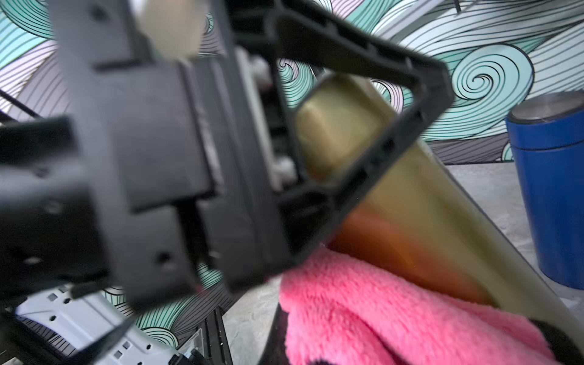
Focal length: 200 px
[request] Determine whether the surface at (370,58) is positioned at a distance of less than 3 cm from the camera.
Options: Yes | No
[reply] No
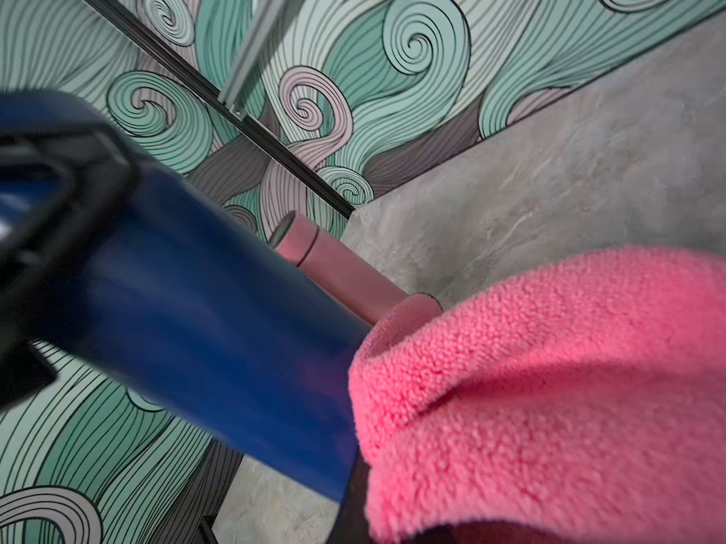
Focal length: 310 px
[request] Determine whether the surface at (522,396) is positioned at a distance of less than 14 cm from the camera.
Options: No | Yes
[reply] Yes
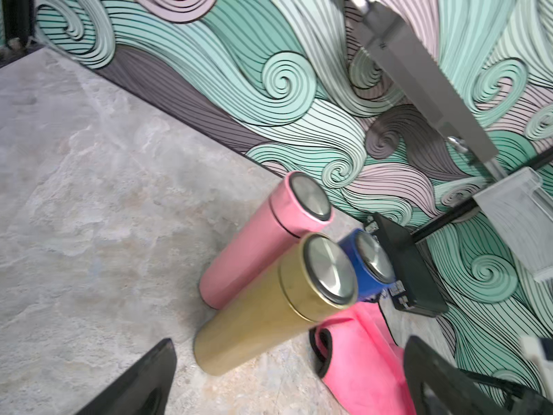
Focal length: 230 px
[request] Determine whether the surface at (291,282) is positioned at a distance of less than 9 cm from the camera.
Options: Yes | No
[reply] No
